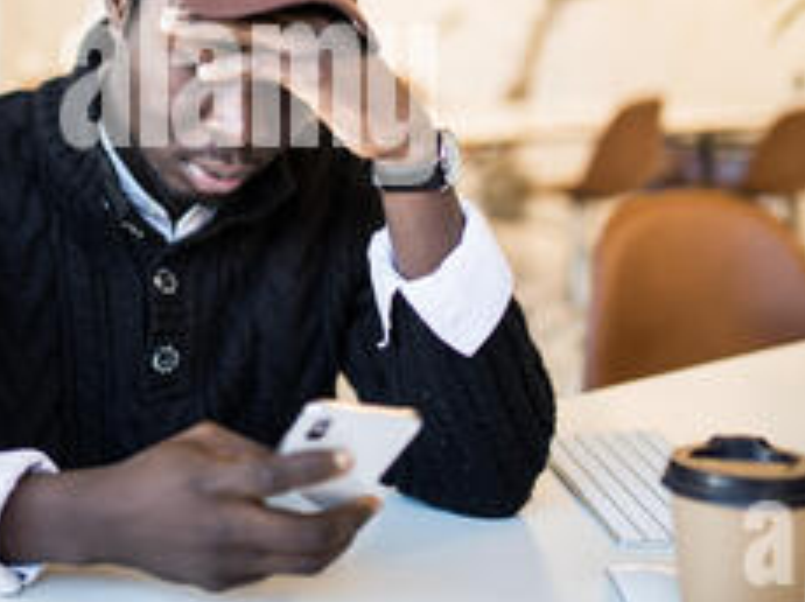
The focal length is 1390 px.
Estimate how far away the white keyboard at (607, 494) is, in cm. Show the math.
Opposite edges: (548, 461), (668, 460)
True span ≈ 10.9 cm
Apparent span = √((668 − 548)² + (461 − 460)²) = 120 px
Depth = focal length × true span / apparent span = 1390 × 10.9 / 120 = 126.3 cm
